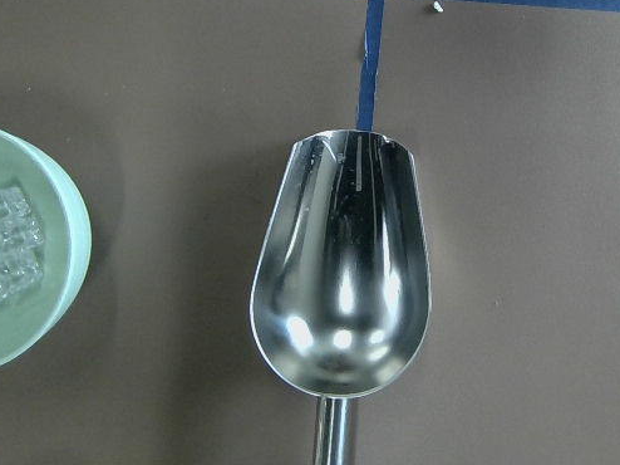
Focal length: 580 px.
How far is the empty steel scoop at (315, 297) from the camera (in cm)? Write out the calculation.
Real size ≈ 9.9 cm
Edge pixels: (250, 297), (431, 297)
Apparent size = 431 - 250 = 181 px
Distance from the camera = focal length * real size / apparent size = 580 * 9.9 / 181 = 31.7 cm
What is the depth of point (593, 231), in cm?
34.7
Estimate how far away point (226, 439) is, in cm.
35.5
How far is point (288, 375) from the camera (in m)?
0.307
